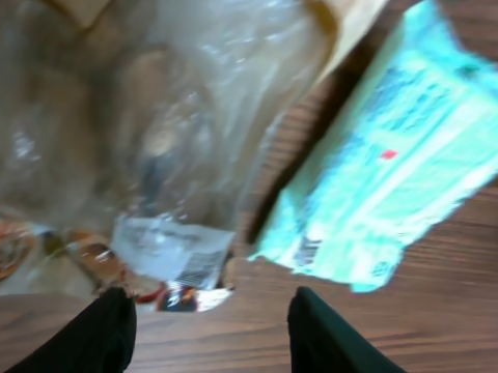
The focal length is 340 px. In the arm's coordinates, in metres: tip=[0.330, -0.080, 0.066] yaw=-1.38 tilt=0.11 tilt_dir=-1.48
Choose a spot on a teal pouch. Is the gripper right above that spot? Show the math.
Teal pouch: at (429, 134)
Where the gripper would land: (182, 187)
Offset right in the picture: about 0.092 m
Offset up in the picture: about 0.035 m
Picture right, in the arm's axes = (cos(yaw), sin(yaw)) = (cos(-1.38), sin(-1.38)) = (0.190, -0.982)
Picture up, in the arm's axes = (-sin(yaw), cos(yaw)) = (0.982, 0.190)
Move = offset right * picture right + offset up * picture up = 0.092 * (0.190, -0.982) + 0.035 * (0.982, 0.190) = (0.052, -0.084) m
New position = tip + move = (0.330, -0.080) + (0.052, -0.084) = (0.382, -0.164) m
Length of the move = sqrt(0.052^2 + (-0.084)^2) = 0.099 m
Lined up (within 0.02 m)? 0.099 >= 0.02, so no
